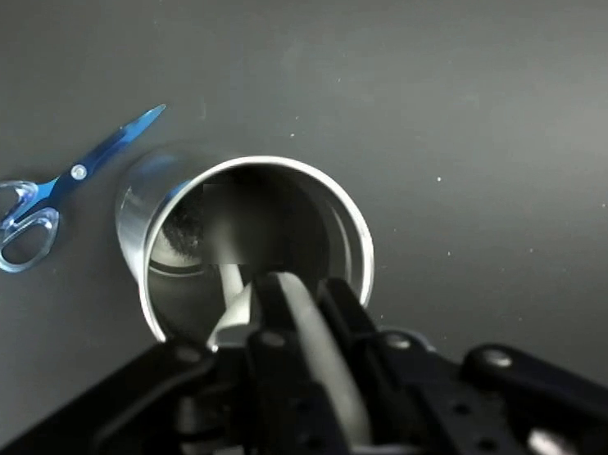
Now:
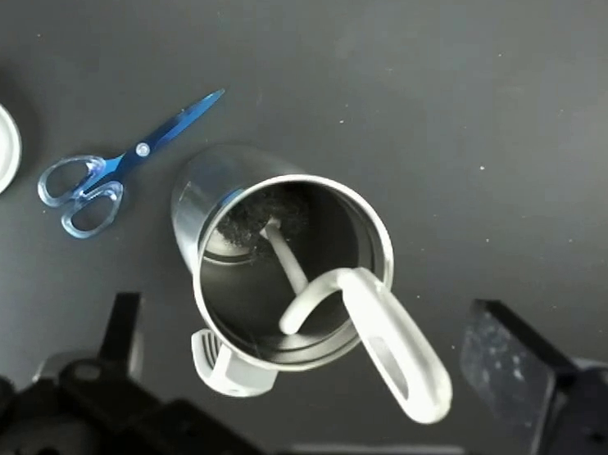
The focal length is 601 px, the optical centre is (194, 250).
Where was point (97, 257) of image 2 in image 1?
[32, 292]
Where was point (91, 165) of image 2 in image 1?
[21, 191]
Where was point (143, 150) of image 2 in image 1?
[80, 173]
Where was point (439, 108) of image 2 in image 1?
[392, 118]
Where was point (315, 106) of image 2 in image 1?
[264, 120]
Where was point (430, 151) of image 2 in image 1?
[386, 163]
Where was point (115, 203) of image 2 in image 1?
[51, 232]
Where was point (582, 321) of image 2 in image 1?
[547, 333]
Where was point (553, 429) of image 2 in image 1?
on the gripper
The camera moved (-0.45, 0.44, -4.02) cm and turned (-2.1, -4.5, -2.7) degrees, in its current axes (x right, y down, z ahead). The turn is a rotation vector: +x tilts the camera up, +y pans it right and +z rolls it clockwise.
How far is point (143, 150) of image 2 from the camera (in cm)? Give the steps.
In image 1: (80, 173)
Lens distortion: small
Without the rotation = (80, 173) rotated by (2.1, 4.5, 2.7) degrees = (132, 147)
Parallax in x = 132 − 143 = -11 px
Pixels from centre = 132 − 194 = -62 px
Depth = (focal length × move right − pixels from centre × move ahead) ÷ parallax = (601 × (-0.45) − (-62) × (-4.02)) ÷ (-11) = (-270.45 − 249.24) ÷ (-11) = -519.69 ÷ (-11) = 47.2 cm
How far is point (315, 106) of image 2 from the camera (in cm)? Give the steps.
In image 1: (264, 120)
Lens distortion: small
Without the rotation = (264, 120) rotated by (2.1, 4.5, 2.7) degrees = (320, 100)
Parallax in y = 100 − 106 = -6 px, too small to triangulate
Depth ≈ 46.8 cm
